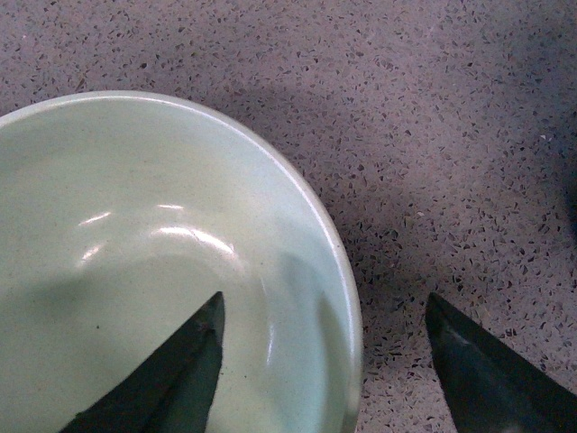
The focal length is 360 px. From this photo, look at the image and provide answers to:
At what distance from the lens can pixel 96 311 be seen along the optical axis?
0.139 meters

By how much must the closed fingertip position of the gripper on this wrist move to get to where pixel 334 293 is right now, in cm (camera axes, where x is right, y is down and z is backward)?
(0.4, -0.4, 1.1)

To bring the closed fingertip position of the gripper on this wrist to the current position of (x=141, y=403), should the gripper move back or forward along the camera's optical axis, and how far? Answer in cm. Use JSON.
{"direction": "back", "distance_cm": 3.9}

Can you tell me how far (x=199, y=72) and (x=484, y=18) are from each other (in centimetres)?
13.1

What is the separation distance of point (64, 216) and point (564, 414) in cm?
14.4

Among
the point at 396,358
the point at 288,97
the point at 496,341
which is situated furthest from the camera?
the point at 288,97

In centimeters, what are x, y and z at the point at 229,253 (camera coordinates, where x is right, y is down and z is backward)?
(-2.3, 1.3, -14.0)

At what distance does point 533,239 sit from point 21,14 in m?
0.250

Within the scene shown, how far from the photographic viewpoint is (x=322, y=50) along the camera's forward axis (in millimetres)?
160

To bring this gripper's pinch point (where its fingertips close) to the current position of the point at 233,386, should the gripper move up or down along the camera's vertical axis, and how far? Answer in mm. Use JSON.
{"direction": "down", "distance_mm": 38}

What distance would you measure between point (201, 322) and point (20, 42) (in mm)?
172

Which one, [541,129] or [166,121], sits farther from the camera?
[541,129]

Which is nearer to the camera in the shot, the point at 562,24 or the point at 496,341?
the point at 496,341

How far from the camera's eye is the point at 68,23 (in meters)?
0.169

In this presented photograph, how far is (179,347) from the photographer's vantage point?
0.075m

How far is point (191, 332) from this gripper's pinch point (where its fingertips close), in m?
0.036

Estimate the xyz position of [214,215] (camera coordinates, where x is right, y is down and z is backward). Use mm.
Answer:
(-28, -2, -132)

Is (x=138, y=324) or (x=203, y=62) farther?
(x=203, y=62)

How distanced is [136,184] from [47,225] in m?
0.033

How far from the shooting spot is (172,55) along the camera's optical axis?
0.163m

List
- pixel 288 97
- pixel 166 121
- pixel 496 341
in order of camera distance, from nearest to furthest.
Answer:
pixel 496 341, pixel 166 121, pixel 288 97

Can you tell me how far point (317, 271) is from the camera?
9.9 cm

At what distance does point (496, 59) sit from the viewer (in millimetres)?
156

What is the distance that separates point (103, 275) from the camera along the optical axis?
0.454 feet

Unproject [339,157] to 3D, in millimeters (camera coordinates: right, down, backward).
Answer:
(21, -26, -149)

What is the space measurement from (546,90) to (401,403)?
142mm

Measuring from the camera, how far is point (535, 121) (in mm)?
149
